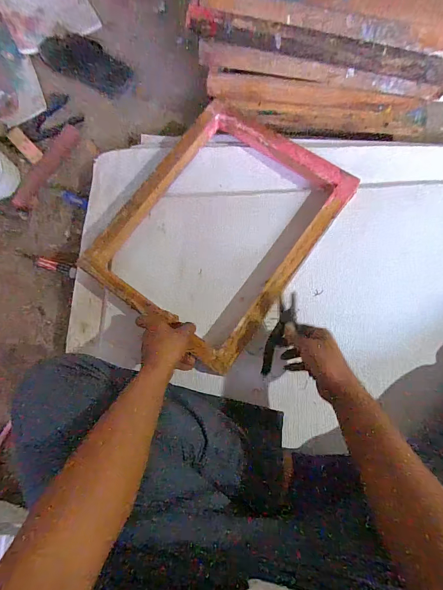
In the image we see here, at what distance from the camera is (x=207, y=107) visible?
2.225 ft

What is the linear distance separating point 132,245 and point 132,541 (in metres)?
0.488

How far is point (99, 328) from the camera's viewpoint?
24.90 inches

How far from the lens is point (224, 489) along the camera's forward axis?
0.425m

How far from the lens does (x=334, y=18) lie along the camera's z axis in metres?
0.557

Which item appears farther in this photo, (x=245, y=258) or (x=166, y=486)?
(x=245, y=258)

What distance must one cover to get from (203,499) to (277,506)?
0.094m

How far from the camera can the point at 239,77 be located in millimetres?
659

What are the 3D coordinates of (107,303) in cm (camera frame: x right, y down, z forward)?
(-22.3, 1.7, 63.7)

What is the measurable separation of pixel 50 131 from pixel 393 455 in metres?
0.931

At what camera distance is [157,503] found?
0.389 metres

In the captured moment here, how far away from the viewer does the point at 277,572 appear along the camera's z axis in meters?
0.347

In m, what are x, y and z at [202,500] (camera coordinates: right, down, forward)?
(-0.024, 0.257, 0.406)

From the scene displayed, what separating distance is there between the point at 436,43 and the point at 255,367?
0.631 meters

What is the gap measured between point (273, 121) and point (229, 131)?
4.41 inches

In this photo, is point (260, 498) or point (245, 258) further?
point (245, 258)

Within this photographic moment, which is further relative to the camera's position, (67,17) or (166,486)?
(67,17)

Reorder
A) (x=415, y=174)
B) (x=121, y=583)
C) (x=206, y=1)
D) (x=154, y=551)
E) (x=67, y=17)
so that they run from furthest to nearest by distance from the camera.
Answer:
1. (x=67, y=17)
2. (x=415, y=174)
3. (x=206, y=1)
4. (x=154, y=551)
5. (x=121, y=583)

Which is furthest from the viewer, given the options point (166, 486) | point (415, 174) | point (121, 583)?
point (415, 174)

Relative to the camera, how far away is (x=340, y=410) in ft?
1.532

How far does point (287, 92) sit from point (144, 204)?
373 mm

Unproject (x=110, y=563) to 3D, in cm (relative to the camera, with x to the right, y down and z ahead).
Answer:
(-11.1, 26.8, 32.5)

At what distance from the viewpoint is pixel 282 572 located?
34.6cm
